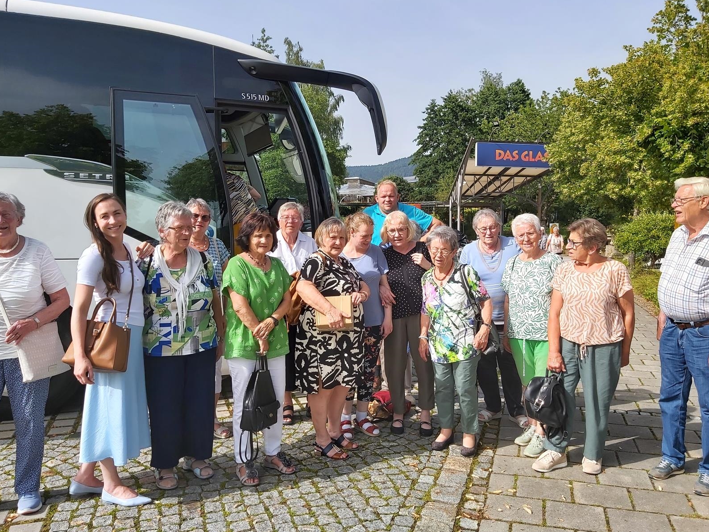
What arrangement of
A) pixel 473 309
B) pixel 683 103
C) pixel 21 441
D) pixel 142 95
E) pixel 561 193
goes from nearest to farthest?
pixel 21 441, pixel 473 309, pixel 142 95, pixel 683 103, pixel 561 193

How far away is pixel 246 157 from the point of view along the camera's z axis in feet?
22.1

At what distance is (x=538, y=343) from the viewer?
4.20 m

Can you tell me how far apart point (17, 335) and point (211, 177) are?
2.36 meters

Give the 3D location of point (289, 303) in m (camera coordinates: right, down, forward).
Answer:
(-0.46, 0.27, 3.88)

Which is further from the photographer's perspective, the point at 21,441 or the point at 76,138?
the point at 76,138

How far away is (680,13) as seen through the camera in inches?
731

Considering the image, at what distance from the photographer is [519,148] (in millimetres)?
17267

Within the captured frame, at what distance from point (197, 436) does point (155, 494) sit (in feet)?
1.42

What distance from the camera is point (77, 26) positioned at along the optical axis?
15.6ft

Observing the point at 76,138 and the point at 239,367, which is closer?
the point at 239,367

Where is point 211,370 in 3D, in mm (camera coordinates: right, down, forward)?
(-967, 709, 3712)

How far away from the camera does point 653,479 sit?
3.73 m

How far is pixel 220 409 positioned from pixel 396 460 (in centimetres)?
196

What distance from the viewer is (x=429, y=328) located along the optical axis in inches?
169

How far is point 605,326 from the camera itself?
3710mm

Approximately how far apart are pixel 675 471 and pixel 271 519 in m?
2.76

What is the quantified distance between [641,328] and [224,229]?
7667 millimetres

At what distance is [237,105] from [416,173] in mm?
57352

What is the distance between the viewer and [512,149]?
1709 centimetres

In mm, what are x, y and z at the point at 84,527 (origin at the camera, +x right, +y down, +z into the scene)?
(-1557, 1512, 3157)

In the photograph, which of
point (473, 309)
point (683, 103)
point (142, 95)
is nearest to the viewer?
point (473, 309)

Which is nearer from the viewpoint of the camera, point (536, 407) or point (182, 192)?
point (536, 407)
